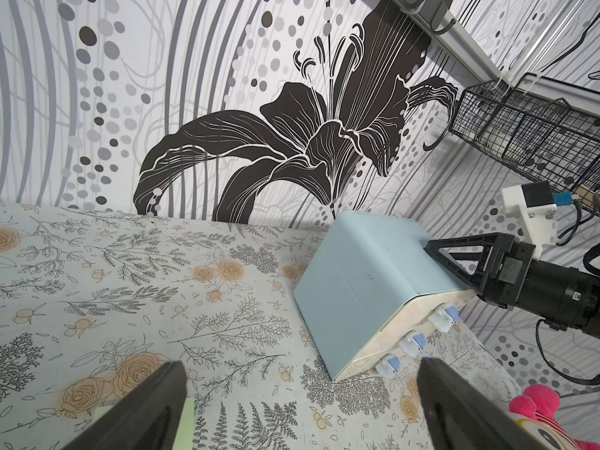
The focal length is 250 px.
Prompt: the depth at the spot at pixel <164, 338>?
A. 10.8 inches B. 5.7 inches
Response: A

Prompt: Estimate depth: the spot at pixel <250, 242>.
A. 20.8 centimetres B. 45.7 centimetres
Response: B

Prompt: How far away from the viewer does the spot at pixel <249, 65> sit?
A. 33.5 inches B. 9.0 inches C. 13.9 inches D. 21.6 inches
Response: C

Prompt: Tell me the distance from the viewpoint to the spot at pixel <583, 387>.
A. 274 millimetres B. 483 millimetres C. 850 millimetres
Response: B

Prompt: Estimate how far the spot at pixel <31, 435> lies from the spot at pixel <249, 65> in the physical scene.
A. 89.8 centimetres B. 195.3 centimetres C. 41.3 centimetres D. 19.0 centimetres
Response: C

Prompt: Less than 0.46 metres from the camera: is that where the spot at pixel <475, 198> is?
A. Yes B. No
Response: B

